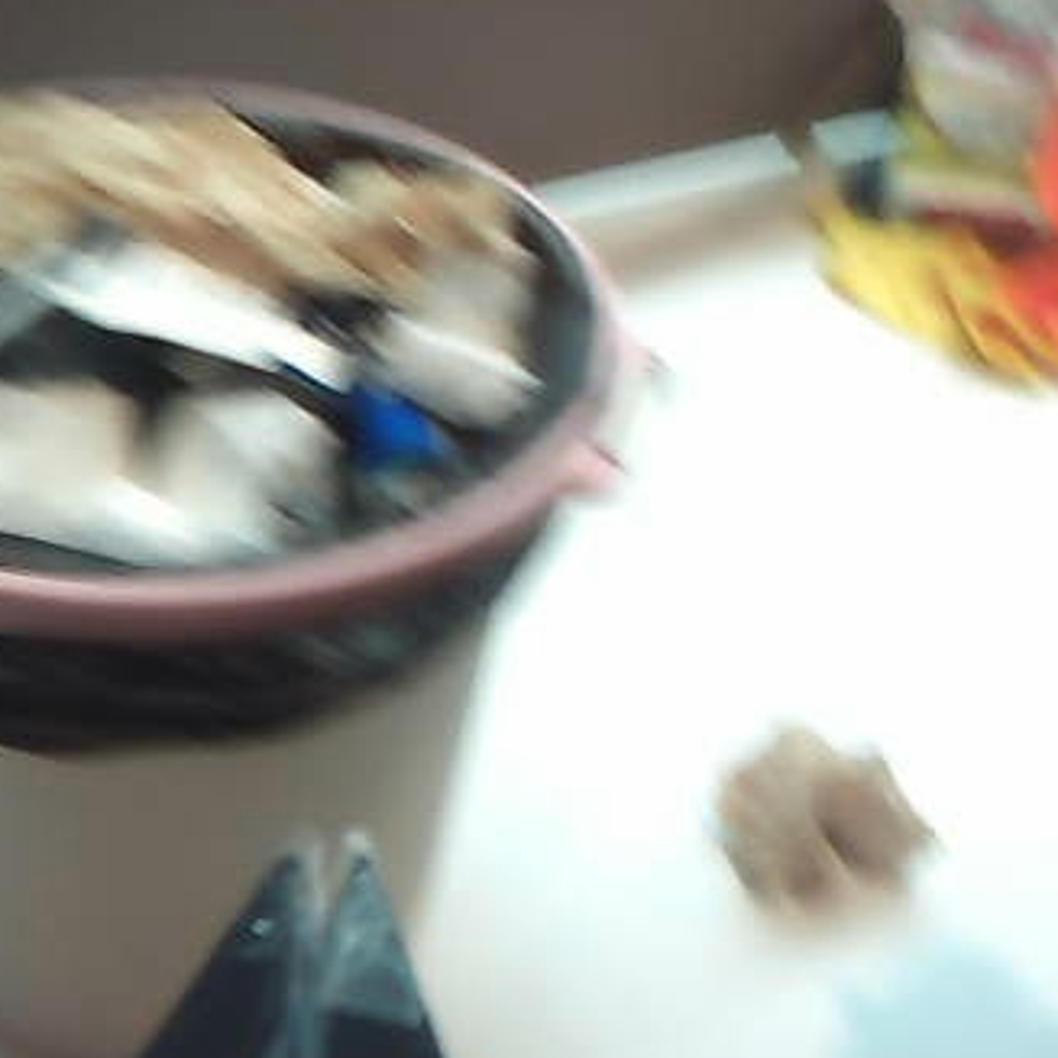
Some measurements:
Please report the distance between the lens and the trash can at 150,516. 15.1 inches
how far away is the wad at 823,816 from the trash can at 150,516 12.8 inches
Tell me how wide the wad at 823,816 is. 3.0 inches
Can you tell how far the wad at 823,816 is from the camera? 22.6 inches
